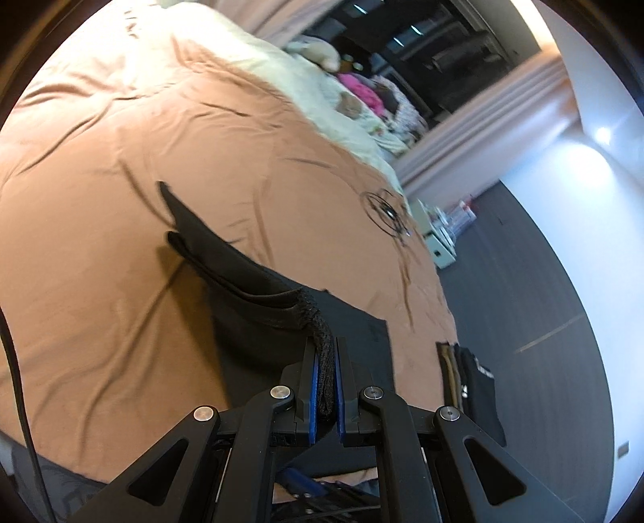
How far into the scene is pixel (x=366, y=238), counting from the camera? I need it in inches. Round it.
Approximately 27 in.
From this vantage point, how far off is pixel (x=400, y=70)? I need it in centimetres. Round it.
Close to 166 cm.
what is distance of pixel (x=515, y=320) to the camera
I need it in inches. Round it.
Around 47 in.
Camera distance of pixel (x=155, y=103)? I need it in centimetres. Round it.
Estimated at 37 cm.
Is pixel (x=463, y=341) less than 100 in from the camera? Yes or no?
yes
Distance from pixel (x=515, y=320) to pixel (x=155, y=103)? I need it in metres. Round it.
It's about 1.93 m.
